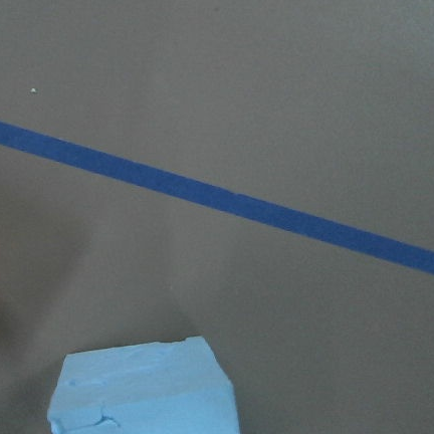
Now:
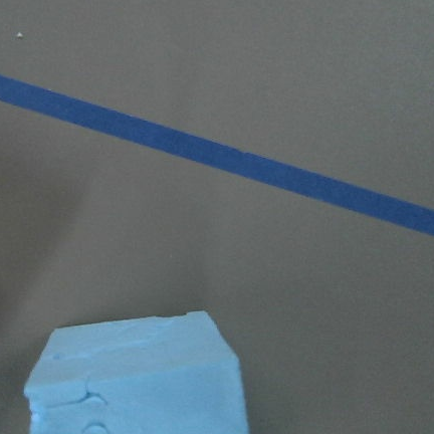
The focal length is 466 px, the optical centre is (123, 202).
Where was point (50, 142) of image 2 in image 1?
[61, 185]
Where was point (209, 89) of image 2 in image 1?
[203, 137]
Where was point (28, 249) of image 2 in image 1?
[42, 283]
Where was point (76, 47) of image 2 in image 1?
[84, 101]
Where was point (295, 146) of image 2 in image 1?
[281, 187]
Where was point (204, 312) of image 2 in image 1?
[201, 338]
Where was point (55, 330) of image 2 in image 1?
[68, 355]
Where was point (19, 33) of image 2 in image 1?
[33, 89]
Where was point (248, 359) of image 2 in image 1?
[242, 379]
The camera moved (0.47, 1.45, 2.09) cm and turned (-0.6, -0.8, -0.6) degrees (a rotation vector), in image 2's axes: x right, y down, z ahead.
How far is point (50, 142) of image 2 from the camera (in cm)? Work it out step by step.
In image 1: (61, 185)
Lens distortion: small
Corrected for the turn = (61, 185) rotated by (0.6, 0.8, 0.6) degrees = (68, 180)
Shift in y = 180 - 142 = 38 px
Pixels from centre = 180 - 202 = -22 px
Depth = (focal length · move down - pixels from centre · move ahead) / shift = (466 · 1.45 - (-22) · 2.09) / 38 = (675.7 - (-45.98)) / 38 = 721.68 / 38 = 19.0 cm
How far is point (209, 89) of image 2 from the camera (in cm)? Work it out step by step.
In image 1: (203, 137)
Lens distortion: small
Corrected for the turn = (203, 137) rotated by (0.6, 0.8, 0.6) degrees = (211, 133)
Shift in y = 133 - 89 = 44 px
Pixels from centre = 133 - 202 = -69 px
Depth = (focal length · move down - pixels from centre · move ahead) / shift = (466 · 1.45 - (-69) · 2.09) / 44 = (675.7 - (-144.21)) / 44 = 819.91 / 44 = 18.6 cm
